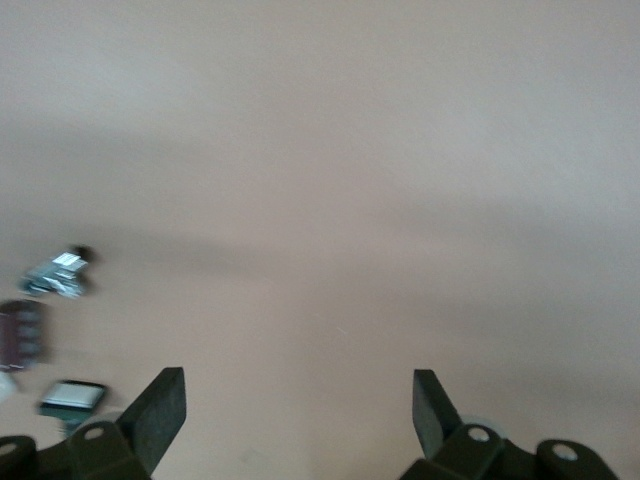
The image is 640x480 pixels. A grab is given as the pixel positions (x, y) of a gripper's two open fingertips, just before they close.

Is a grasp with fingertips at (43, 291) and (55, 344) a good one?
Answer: No

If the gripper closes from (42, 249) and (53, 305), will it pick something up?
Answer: Yes

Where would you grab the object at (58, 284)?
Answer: [[43, 251], [82, 307]]

